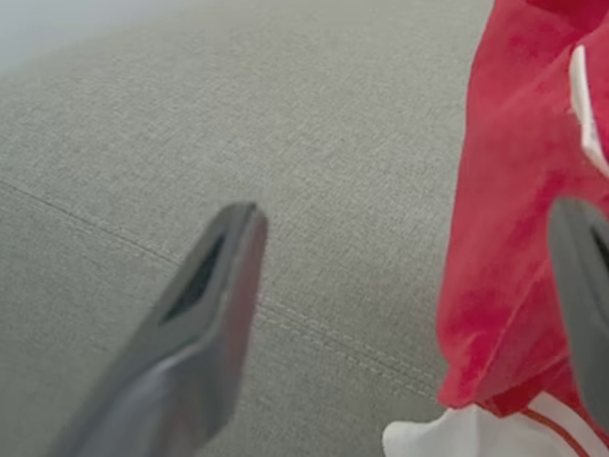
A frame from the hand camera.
Is it more than 25 cm from the camera to the spot at x=430, y=49? yes
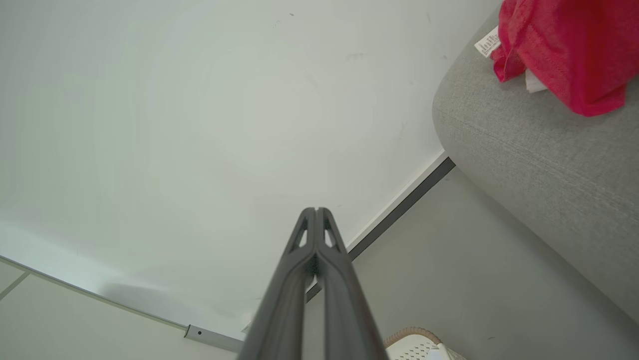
Is it more than 64 cm from the camera to the spot at x=471, y=321? no
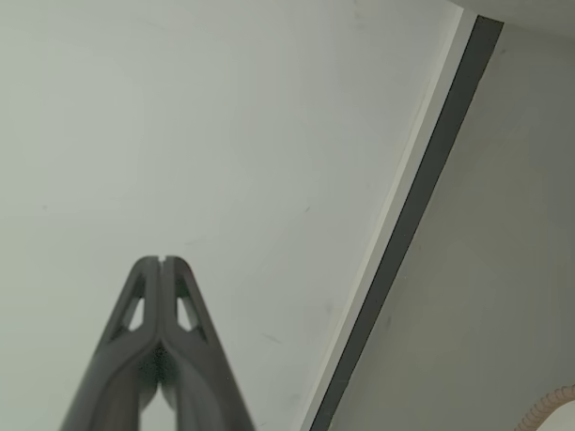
Is it more than 100 cm from the camera to the spot at x=217, y=86? no
